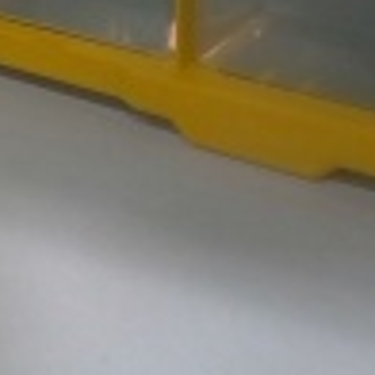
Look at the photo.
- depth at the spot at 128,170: 29 cm
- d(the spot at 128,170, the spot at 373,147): 8 cm
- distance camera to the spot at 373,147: 26 cm
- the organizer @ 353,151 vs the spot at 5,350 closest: The spot at 5,350
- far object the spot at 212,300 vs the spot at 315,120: The spot at 315,120
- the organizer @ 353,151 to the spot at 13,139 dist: 12 cm
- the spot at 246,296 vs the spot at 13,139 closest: The spot at 246,296
